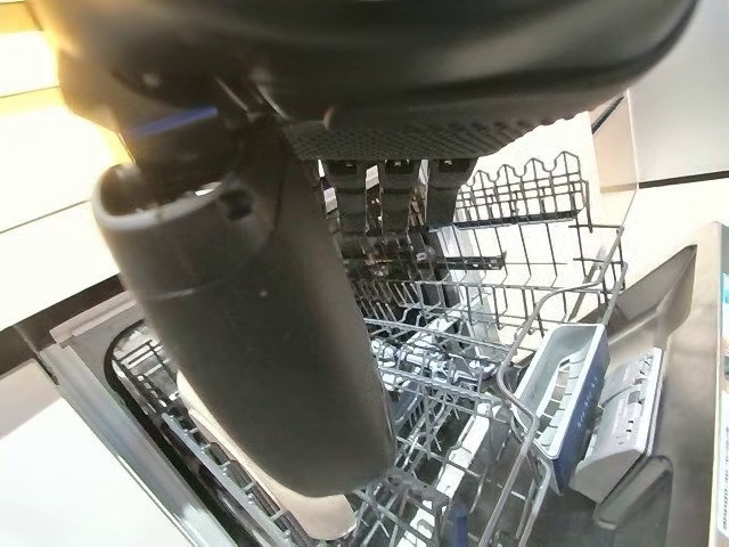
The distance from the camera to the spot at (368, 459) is 87 millimeters.
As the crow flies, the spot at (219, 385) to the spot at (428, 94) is 66 millimeters.
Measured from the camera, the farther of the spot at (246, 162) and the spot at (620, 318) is the spot at (620, 318).
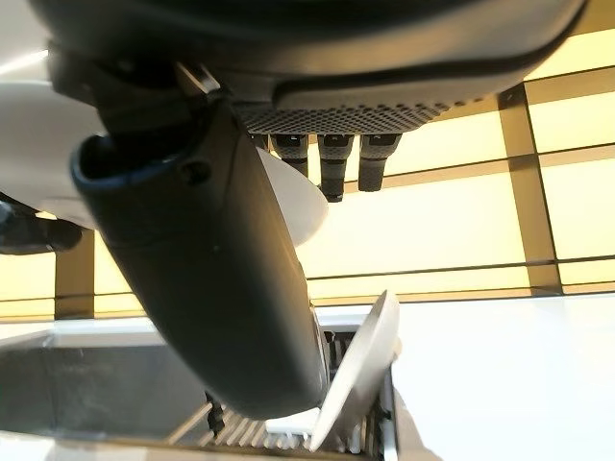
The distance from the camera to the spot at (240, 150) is 55 millimeters.
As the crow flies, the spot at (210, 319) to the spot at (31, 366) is 805 millimeters.
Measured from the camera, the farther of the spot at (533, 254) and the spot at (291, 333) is the spot at (533, 254).
